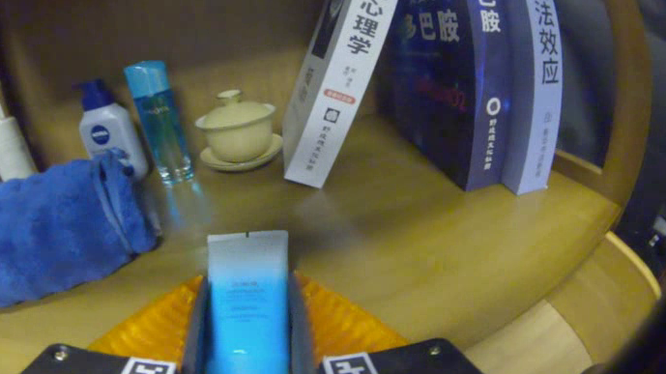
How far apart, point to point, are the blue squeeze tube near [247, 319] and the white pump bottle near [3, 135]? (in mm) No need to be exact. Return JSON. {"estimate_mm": 311}
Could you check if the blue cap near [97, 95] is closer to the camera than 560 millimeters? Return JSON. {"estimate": true}
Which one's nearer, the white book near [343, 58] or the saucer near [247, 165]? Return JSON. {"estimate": "white book"}
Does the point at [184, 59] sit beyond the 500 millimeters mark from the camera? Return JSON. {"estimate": false}
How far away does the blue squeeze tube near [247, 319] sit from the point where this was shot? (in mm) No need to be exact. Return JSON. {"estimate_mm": 114}
